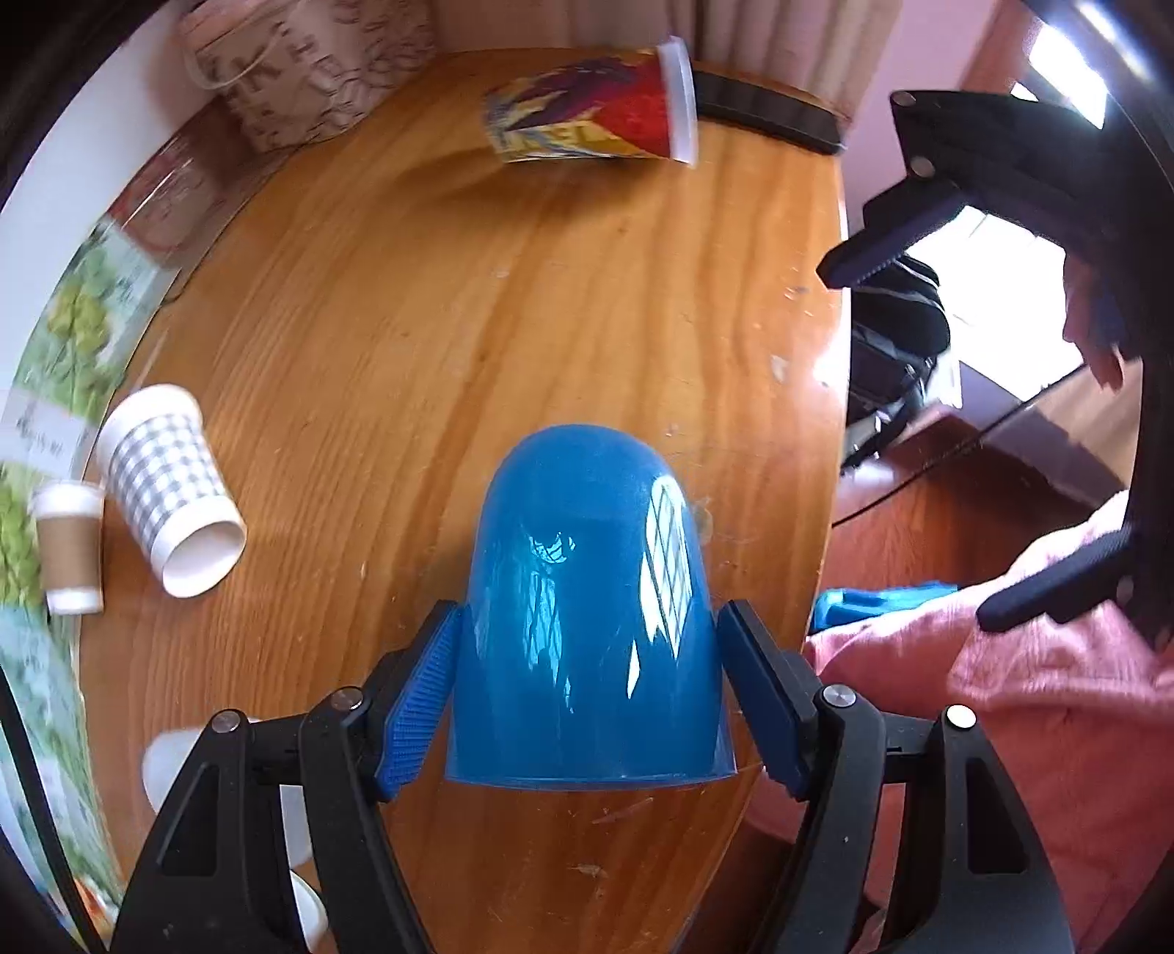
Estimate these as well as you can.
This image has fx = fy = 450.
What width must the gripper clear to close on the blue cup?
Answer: Roughly 5.9 cm
